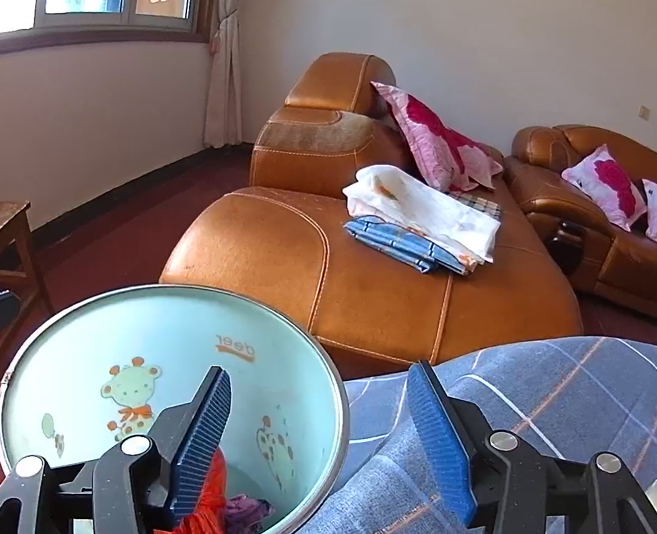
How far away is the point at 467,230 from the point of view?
3.045 ft

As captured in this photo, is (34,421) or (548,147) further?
(548,147)

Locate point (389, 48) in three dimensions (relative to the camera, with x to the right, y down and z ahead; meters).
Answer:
(0.406, -1.410, 2.155)

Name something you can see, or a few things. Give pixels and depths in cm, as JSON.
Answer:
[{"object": "orange leather sofa", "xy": [368, 277], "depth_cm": 79.1}, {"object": "light blue bin", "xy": [146, 339], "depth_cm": 29.3}, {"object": "purple wrapper", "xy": [248, 512], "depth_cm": 30.2}, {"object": "blue plaid cloth", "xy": [536, 425], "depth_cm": 19.6}]

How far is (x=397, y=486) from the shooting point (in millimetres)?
157

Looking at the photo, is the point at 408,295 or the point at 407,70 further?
the point at 407,70

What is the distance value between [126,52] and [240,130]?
3.779 ft

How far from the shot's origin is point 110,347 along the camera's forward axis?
0.274 m

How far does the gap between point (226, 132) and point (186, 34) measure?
0.788 metres

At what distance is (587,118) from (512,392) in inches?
103.76

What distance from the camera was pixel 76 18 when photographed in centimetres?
110.6

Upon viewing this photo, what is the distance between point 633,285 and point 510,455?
201.9cm

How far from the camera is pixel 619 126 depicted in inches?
75.73

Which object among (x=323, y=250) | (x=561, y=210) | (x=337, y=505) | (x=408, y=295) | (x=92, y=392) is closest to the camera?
(x=337, y=505)

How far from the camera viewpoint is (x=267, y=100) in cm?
247.0

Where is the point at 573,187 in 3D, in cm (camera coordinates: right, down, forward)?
(127.8, -41.8, 165.7)

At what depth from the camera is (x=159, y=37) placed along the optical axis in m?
1.616

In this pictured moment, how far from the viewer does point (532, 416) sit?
203mm
